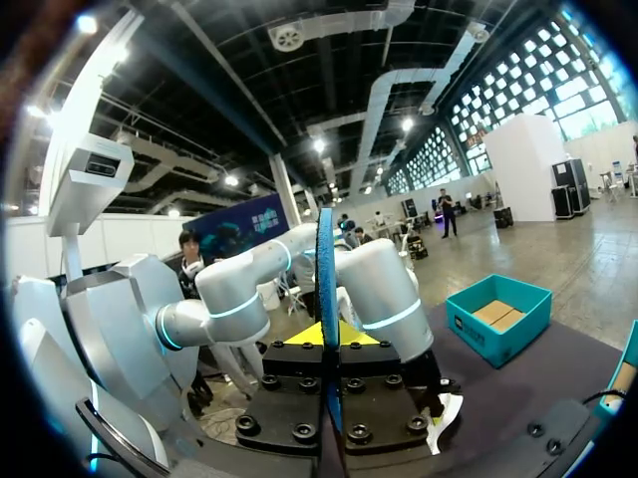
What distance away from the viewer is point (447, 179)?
673.5cm

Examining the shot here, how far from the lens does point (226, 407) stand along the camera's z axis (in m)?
1.424

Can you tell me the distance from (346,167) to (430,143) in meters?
3.529

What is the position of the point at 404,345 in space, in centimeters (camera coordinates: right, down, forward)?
(10.2, 14.4, 26.5)

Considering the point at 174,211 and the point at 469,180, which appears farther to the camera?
the point at 469,180

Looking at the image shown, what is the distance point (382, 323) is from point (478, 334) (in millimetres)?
504

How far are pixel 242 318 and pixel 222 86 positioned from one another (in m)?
4.681

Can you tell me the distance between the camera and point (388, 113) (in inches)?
227.01

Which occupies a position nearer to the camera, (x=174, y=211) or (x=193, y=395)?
(x=193, y=395)

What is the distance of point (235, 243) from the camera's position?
181.6 centimetres

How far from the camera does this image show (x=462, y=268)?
316.9 cm

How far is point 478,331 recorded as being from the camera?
518 mm

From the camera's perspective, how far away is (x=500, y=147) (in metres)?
3.650

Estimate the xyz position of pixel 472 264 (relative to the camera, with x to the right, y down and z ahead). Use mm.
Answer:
(2473, 345, 3136)

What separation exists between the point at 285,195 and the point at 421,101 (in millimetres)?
5397

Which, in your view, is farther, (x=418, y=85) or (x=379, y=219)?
(x=379, y=219)

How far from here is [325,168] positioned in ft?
22.728
